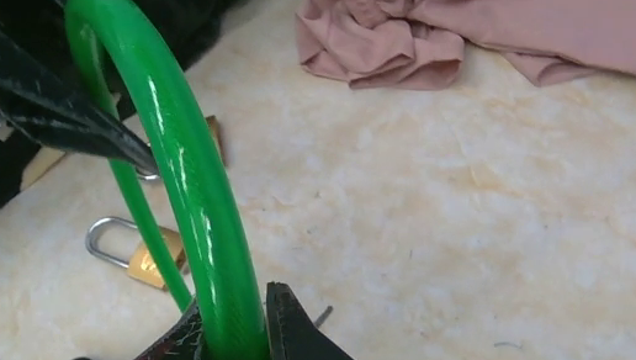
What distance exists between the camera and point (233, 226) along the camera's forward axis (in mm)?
96

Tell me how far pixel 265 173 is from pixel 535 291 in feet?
0.869

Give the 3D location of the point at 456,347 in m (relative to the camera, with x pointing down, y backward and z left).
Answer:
(0.128, -0.409, -0.105)

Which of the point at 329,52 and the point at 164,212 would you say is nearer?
the point at 164,212

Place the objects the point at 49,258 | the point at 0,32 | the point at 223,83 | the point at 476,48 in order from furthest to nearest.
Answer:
the point at 223,83
the point at 476,48
the point at 49,258
the point at 0,32

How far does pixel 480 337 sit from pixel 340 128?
24.3 centimetres

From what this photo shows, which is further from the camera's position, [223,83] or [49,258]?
[223,83]

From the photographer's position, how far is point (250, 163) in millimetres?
546

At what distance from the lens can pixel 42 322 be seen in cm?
48.0

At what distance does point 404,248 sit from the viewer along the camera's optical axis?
46.3 cm

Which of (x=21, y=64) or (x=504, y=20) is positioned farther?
(x=504, y=20)

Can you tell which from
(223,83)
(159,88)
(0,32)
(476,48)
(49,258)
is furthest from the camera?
(223,83)

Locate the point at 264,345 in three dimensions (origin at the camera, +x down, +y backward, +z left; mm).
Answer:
(31, -97, 10)

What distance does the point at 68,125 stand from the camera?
225mm

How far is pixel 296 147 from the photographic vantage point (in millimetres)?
548

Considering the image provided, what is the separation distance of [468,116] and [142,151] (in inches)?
14.91

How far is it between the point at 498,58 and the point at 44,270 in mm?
509

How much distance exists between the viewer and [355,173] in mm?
517

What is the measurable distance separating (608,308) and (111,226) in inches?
17.63

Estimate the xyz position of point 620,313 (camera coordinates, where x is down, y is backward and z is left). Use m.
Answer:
(0.099, -0.405, -0.222)

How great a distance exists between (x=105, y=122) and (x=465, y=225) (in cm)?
33.5

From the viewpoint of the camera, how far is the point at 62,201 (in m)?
0.562

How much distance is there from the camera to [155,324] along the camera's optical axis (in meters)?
0.460
